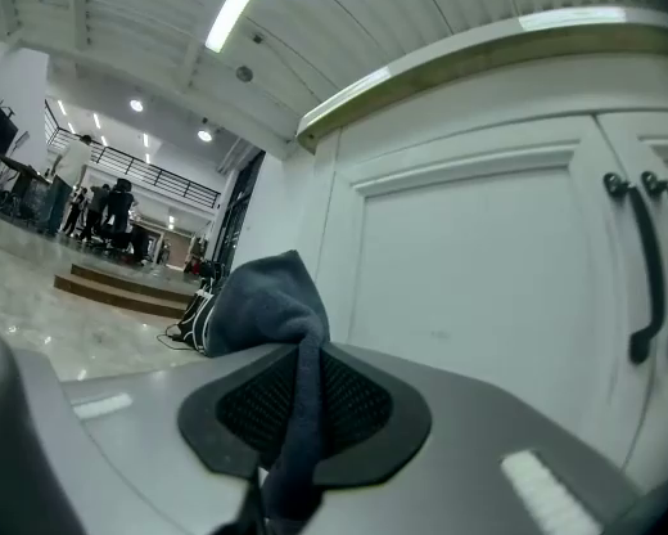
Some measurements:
is the camera less than 300 centimeters away from the spot at pixel <229, 202>
[a] No
[b] Yes
Answer: [a] No
How much farther from the viewer is the spot at pixel <215, 175> than the spot at pixel <293, 109>?
[a] 739 centimeters
[b] 339 centimeters
Answer: [b] 339 centimeters
Length of the straight line joining the spot at pixel <252, 223> and the spot at pixel <215, 175>?
[a] 420 centimeters
[b] 202 centimeters
Answer: [a] 420 centimeters
What depth does the camera see the spot at pixel <434, 353> at?
[a] 106 centimeters
[b] 26 centimeters
[c] 13 centimeters
[d] 53 centimeters
Answer: [c] 13 centimeters
By how much does the camera's distance to the spot at pixel <215, 139> exceed its distance to the spot at pixel <252, 223>?
[a] 116 centimeters
[b] 224 centimeters
[c] 60 centimeters
[d] 31 centimeters
Answer: [a] 116 centimeters
Tell me the distance between the spot at pixel <215, 139> and the spot at pixel <434, 353>.
[a] 674 centimeters
[b] 455 centimeters
[c] 307 centimeters
Answer: [a] 674 centimeters
Calculate the distance from the spot at pixel <293, 109> to the spot at pixel <229, 202>.
[a] 172 centimeters
[b] 282 centimeters
[c] 105 centimeters
[d] 463 centimeters
Answer: [d] 463 centimeters
distance camera the spot at pixel <344, 297>
[a] 28 centimeters
[b] 12 centimeters
[c] 19 centimeters
[d] 43 centimeters
Answer: [c] 19 centimeters
